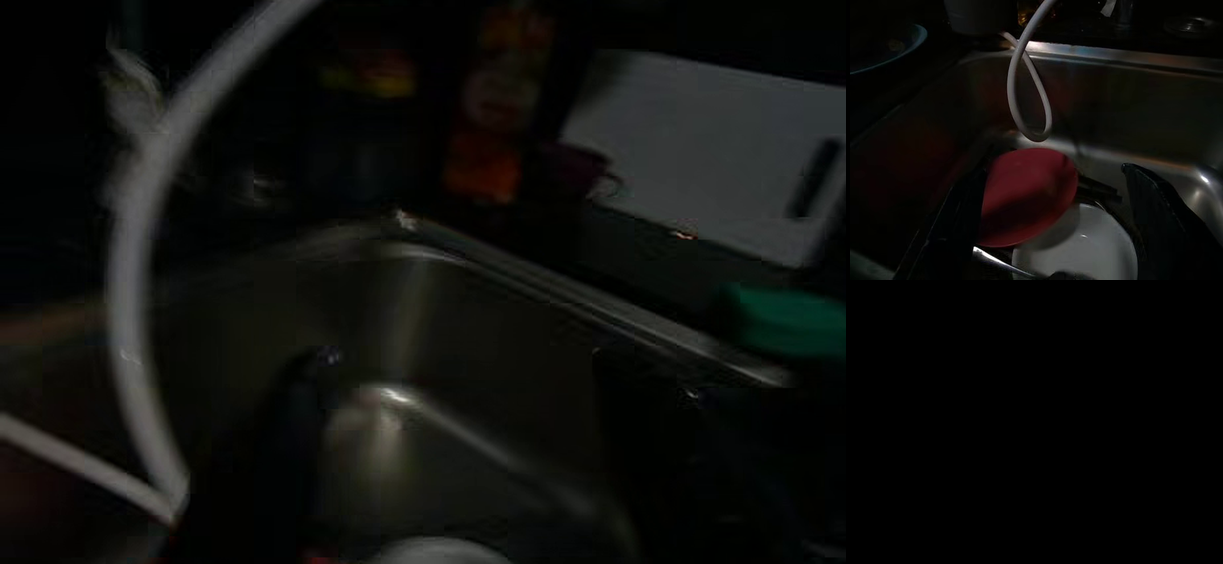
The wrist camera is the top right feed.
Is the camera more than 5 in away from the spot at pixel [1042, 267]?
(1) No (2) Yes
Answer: (2) Yes
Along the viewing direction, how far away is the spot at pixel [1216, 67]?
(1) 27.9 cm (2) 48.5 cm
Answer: (1) 27.9 cm
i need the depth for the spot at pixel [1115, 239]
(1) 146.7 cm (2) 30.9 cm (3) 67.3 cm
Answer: (2) 30.9 cm
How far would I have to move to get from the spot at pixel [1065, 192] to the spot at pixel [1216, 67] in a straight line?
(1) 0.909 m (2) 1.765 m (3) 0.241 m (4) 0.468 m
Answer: (3) 0.241 m
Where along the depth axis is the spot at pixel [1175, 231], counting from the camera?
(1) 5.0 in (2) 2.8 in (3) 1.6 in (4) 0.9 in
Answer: (2) 2.8 in
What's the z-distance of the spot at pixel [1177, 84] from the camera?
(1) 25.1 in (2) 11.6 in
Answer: (2) 11.6 in
